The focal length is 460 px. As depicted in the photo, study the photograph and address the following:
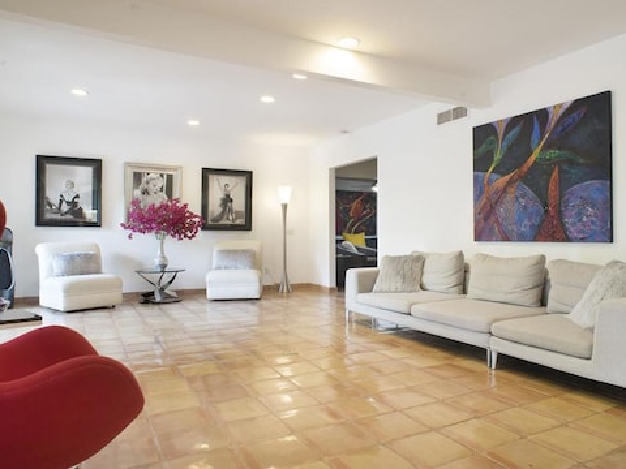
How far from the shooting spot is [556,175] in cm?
394

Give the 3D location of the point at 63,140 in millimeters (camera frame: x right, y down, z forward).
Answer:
(-3651, -1392, 7106)

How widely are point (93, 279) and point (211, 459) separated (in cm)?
478

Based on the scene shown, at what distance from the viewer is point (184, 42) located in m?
3.41

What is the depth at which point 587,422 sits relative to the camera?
2.33 m

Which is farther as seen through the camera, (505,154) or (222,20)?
(505,154)

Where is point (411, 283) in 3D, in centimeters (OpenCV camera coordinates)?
(104, 51, 476)

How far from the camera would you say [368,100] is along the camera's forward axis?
5.54 metres

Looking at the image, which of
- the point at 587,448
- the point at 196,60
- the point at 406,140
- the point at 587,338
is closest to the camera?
the point at 587,448

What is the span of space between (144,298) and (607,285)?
6.06m

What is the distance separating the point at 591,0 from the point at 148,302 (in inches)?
248

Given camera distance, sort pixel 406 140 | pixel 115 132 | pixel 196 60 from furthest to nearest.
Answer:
pixel 115 132 > pixel 406 140 > pixel 196 60

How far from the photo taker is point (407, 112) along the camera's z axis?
5.96 m

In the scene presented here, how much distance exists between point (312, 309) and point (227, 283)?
1.54 meters

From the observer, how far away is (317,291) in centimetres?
800

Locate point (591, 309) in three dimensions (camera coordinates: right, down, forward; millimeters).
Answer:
(1820, 490, 2874)

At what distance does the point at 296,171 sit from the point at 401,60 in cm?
455

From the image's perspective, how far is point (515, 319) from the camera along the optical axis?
3.22 m

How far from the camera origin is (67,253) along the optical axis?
6581 mm

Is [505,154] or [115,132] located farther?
[115,132]

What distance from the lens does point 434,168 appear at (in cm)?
544

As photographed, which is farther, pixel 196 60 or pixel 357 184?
pixel 357 184

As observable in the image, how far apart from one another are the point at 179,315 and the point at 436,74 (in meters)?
4.05
